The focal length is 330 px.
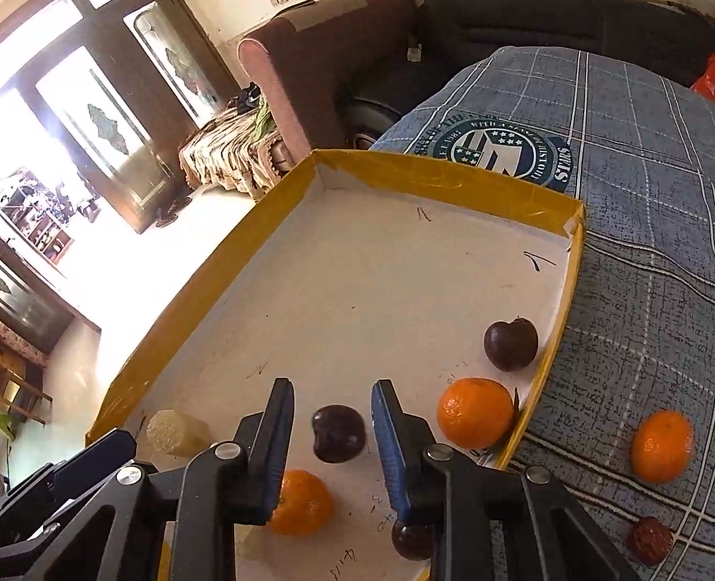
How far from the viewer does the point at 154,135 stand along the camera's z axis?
224.0cm

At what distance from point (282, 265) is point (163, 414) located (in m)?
0.14

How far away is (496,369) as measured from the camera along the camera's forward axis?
0.541 ft

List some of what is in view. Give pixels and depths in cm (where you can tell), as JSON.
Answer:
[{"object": "orange", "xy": [476, 412], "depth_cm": 12.9}, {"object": "yellow-rimmed cardboard tray", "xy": [437, 170], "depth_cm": 22.4}, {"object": "small red fruit", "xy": [651, 540]}, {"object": "dark plum", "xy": [338, 432], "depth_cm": 14.3}]

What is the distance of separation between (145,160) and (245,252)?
2.89m

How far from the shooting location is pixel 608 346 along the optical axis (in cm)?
14.7

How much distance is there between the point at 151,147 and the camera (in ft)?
7.44

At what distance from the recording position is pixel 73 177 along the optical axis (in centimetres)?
288.3

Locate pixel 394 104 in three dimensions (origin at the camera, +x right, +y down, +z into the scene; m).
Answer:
(0.145, -0.675, 1.067)

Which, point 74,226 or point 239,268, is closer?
point 239,268

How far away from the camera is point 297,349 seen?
20.9cm

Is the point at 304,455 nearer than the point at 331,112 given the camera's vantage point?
Yes

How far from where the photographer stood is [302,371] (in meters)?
0.20

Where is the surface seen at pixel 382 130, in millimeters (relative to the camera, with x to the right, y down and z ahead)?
(105, -607, 1151)

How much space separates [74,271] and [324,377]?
4147mm

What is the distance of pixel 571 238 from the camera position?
0.18m

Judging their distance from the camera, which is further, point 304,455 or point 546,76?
point 546,76

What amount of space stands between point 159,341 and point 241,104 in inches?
95.30
